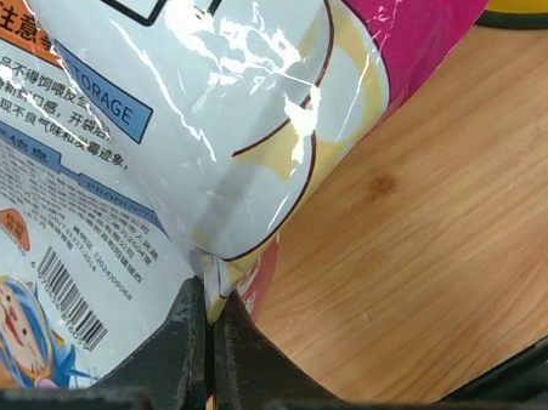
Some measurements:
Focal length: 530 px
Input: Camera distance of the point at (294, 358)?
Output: ~12.5 in
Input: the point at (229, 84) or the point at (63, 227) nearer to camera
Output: the point at (229, 84)
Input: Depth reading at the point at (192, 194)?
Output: ~3.9 in
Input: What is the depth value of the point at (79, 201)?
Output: ~5.3 in
